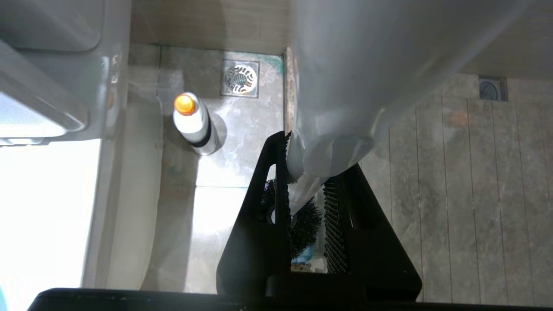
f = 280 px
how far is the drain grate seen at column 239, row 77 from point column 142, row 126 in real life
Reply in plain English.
My estimate is 291 millimeters.

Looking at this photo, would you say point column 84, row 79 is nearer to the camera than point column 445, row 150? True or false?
true

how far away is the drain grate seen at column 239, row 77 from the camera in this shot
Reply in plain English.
That's 756 millimeters.

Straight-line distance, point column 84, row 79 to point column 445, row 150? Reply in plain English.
Around 846 millimeters, point to point.

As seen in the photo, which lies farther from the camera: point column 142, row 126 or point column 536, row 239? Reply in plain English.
That would be point column 536, row 239.

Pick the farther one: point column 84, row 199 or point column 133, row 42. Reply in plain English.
Farther: point column 133, row 42

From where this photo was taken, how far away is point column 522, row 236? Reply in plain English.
I'd estimate 777 millimeters.

